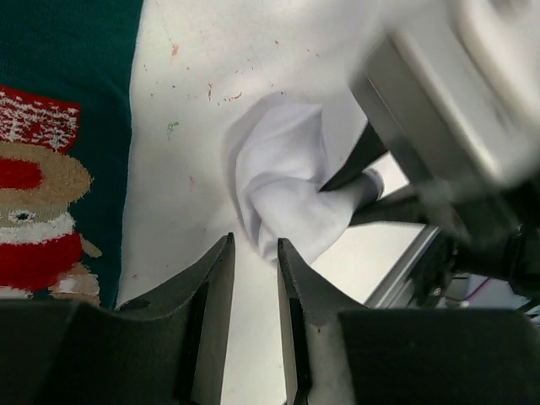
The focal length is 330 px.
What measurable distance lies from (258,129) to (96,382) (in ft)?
0.587

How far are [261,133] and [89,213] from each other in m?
0.106

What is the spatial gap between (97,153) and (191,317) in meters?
0.101

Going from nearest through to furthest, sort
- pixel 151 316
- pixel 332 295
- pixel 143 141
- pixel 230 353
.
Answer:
pixel 151 316 → pixel 332 295 → pixel 143 141 → pixel 230 353

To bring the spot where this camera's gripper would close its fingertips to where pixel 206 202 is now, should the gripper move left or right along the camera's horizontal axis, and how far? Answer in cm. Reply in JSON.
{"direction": "left", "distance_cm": 3.0}

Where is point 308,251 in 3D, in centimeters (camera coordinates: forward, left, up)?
(20.8, -2.5, -3.0)

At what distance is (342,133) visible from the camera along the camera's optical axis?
265 mm

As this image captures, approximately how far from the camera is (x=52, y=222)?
13.1 centimetres

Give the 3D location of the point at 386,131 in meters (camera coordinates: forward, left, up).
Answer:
(0.081, -0.029, 0.018)

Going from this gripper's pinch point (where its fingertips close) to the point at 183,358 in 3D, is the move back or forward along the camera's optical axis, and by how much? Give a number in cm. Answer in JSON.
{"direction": "back", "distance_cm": 8.3}

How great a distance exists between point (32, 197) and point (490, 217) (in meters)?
0.168

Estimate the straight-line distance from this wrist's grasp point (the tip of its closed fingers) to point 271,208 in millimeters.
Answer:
49

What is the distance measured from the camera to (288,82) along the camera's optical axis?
8.75 inches

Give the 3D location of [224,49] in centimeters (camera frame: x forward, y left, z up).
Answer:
(18.8, 2.6, 8.9)

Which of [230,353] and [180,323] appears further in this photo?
[230,353]

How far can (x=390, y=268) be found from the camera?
0.334 meters

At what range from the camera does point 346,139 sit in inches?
10.57

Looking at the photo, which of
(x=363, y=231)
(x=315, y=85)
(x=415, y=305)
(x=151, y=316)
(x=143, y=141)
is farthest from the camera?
(x=415, y=305)

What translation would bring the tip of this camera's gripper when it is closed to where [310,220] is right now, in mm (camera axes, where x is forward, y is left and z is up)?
(54, -31, 8)

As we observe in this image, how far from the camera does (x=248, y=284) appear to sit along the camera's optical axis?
0.705 feet

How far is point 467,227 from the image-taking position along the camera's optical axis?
11.9 centimetres

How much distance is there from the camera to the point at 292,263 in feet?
0.351

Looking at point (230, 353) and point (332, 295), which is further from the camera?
point (230, 353)

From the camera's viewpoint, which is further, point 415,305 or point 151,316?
point 415,305

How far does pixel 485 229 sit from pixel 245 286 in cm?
14.1

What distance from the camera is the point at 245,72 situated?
0.199m

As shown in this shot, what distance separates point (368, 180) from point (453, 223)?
9.5 centimetres
